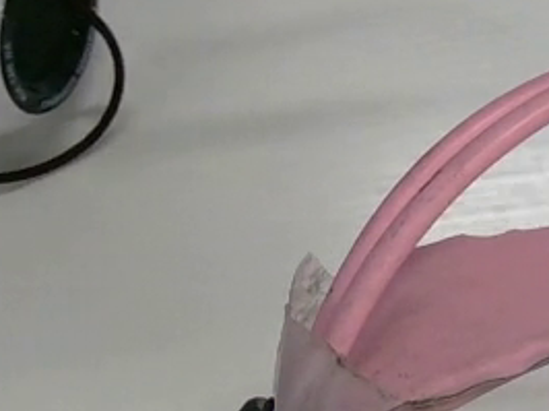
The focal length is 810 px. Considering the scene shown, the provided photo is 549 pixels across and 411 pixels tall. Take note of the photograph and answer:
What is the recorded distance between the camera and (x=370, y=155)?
0.348 m

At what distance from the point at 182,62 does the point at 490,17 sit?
134 millimetres

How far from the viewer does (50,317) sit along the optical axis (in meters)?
0.347

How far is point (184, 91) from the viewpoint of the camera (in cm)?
36.3

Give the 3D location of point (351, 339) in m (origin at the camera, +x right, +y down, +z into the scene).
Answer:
(0.012, 0.020, 0.121)

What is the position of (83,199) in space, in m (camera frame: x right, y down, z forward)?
(-0.081, -0.001, 0.357)

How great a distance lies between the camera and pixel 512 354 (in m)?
0.115

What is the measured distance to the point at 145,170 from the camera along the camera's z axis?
0.357m

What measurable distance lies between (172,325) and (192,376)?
0.077 feet

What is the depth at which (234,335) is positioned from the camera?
0.337m

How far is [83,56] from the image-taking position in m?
0.346

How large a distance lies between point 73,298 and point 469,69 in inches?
7.67

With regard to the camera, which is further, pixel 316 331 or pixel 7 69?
pixel 7 69

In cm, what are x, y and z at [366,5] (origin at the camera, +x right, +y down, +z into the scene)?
(4.0, -8.5, 36.4)

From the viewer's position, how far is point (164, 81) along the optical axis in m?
0.365

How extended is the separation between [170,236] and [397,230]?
0.729 ft

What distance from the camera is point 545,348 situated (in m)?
0.116

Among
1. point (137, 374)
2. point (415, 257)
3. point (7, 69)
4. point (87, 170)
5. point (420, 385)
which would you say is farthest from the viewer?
point (87, 170)

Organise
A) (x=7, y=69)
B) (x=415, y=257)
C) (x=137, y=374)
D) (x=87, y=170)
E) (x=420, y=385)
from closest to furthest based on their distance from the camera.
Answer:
(x=420, y=385) < (x=415, y=257) < (x=7, y=69) < (x=137, y=374) < (x=87, y=170)

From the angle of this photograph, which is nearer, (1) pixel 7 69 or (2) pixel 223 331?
(1) pixel 7 69

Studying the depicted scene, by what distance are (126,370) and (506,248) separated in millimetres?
229

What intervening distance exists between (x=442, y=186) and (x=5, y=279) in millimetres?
257
